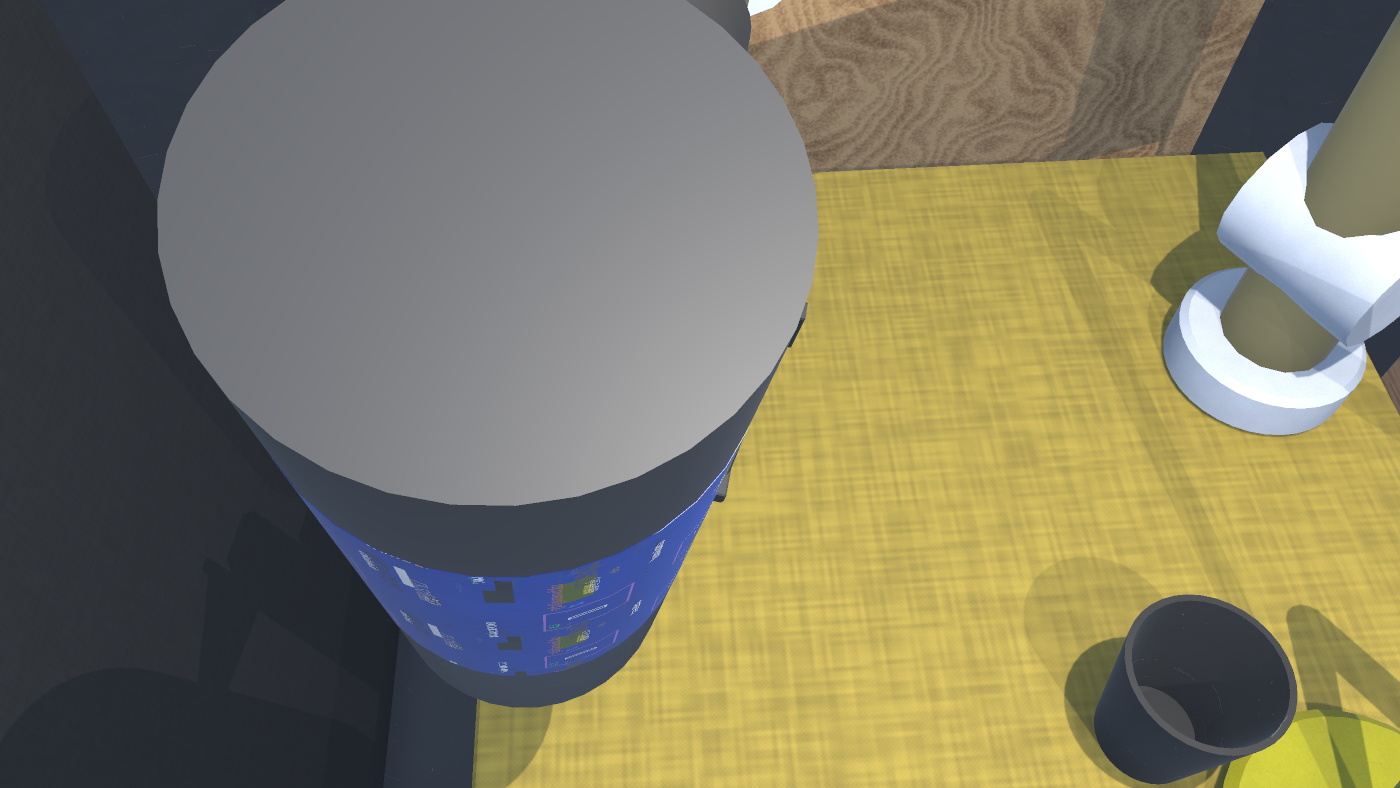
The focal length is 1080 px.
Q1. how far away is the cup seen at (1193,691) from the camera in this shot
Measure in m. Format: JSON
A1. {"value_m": 0.515}

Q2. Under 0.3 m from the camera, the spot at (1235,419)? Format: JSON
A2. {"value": false}

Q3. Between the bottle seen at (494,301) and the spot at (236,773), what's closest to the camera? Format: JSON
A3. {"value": "bottle seen at (494,301)"}

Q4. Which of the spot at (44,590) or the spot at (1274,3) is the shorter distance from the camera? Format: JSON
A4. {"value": "spot at (44,590)"}

